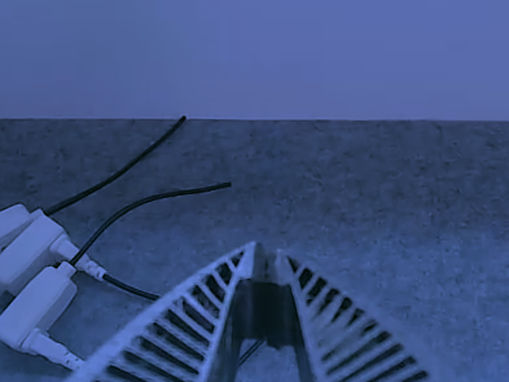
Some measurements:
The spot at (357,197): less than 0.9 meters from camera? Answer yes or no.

Yes.

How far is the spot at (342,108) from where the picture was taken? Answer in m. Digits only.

0.461

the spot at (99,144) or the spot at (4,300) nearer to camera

spot at (4,300)

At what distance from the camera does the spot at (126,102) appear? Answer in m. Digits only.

0.470

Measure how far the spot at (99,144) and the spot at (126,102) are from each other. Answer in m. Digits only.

0.040

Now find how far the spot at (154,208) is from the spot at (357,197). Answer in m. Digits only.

0.150

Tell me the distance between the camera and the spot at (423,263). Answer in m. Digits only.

0.400

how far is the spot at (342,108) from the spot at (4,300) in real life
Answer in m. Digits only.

0.275

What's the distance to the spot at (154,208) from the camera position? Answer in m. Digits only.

0.439

